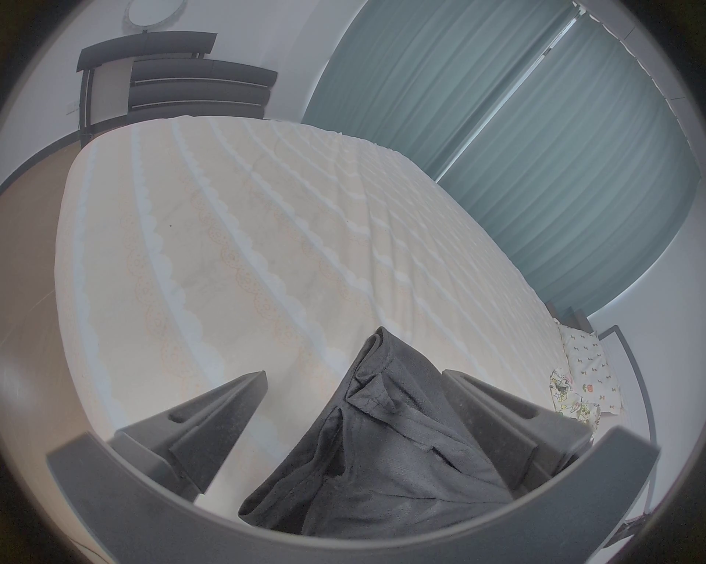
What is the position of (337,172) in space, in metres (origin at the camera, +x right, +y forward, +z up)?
(-0.033, 0.373, 0.236)

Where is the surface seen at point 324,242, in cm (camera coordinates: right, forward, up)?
(-3.4, 22.3, 4.7)

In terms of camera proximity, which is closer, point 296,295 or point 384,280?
point 296,295

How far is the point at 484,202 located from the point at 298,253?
1574 mm

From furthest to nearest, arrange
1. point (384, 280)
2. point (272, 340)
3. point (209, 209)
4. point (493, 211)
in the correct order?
point (493, 211)
point (384, 280)
point (209, 209)
point (272, 340)

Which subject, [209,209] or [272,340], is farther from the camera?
[209,209]

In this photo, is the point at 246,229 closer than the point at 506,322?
Yes

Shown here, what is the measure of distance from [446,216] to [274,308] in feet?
2.223

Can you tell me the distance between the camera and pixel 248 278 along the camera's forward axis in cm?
15.1

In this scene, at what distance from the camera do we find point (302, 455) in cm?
9.3

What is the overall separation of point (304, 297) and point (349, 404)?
0.097 metres

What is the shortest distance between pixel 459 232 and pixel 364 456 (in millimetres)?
678

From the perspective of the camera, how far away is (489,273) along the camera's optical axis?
0.523 metres

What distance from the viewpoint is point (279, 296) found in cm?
15.7

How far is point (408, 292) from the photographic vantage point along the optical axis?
24.8 cm

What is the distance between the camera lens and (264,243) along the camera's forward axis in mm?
179

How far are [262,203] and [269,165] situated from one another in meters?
0.118

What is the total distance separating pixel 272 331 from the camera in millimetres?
137

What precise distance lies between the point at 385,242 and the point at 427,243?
13.8 cm

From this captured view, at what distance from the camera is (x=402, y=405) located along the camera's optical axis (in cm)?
12.4

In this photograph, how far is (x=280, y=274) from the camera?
6.67 inches

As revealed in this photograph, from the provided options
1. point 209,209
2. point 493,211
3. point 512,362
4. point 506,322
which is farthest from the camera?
point 493,211

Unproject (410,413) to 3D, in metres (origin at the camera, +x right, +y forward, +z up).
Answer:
(0.043, 0.122, -0.098)
